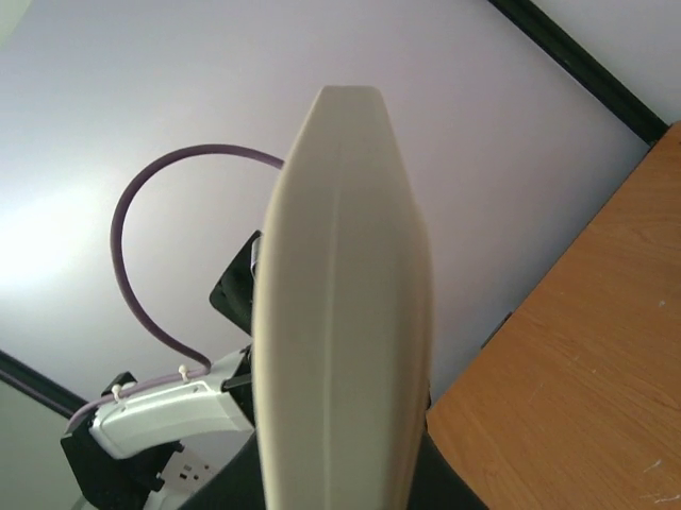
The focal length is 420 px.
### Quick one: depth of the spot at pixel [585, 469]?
427 millimetres

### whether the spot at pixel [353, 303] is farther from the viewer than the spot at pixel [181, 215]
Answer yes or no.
no

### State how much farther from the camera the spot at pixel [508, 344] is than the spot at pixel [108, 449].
249 millimetres

